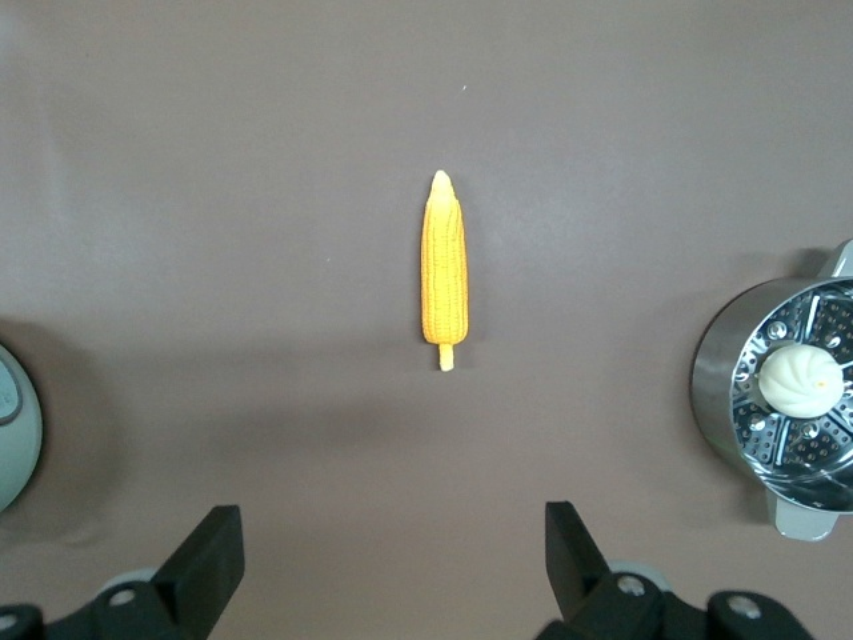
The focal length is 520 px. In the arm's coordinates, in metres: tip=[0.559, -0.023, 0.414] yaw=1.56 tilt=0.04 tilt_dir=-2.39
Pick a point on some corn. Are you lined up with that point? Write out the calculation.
Corn: at (443, 256)
Where the gripper would land: (427, 344)
Offset right in the picture ≈ 0.018 m
Offset up in the picture ≈ 0.094 m
Picture right, in the arm's axes = (cos(yaw), sin(yaw)) = (cos(1.56), sin(1.56)) = (0.011, 1.000)
Picture up, in the arm's axes = (-sin(yaw), cos(yaw)) = (-1.000, 0.011)
Move = offset right × picture right + offset up × picture up = 0.018 × (0.011, 1.000) + 0.094 × (-1.000, 0.011) = (-0.094, 0.019) m
Goal = tip + move = (0.559, -0.023) + (-0.094, 0.019) = (0.465, -0.004) m
Distance to move = √((-0.094)² + 0.019²) = 0.096 m
Lined up (within 0.02 m)? 0.096 ≥ 0.02, so no
